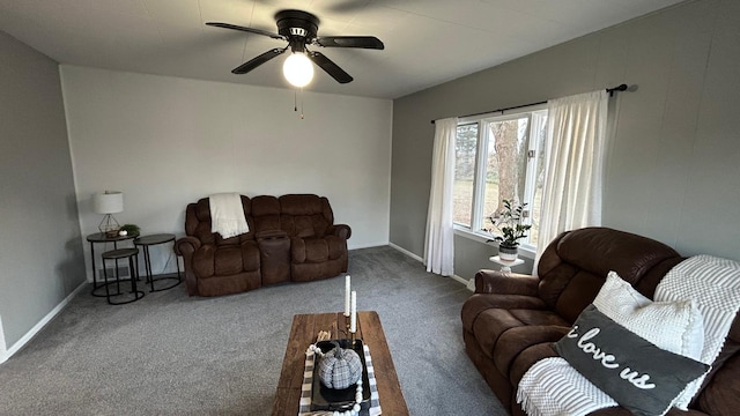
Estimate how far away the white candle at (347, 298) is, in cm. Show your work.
Endpoints: (348, 274), (346, 316)
Real span ≈ 23.6 cm
Span in the image = √((348 - 346)² + (316 - 274)²) = 42 px
Focal length ≈ 310 px
Distance from the camera = focal length × real span / span in the image = 310 × 23.6 / 42 = 174.2 cm
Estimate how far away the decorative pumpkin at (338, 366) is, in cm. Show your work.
Endpoints: (336, 342), (336, 390)
Real span ≈ 21.0 cm
Span in the image = 390 - 342 = 48 px
Distance from the camera = focal length × real span / span in the image = 310 × 21.0 / 48 = 135.6 cm
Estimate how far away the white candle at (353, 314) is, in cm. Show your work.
Endpoints: (354, 291), (352, 333)
Real span ≈ 23.6 cm
Span in the image = √((354 - 352)² + (333 - 291)²) = 42 px
Distance from the camera = focal length × real span / span in the image = 310 × 23.6 / 42 = 174.2 cm
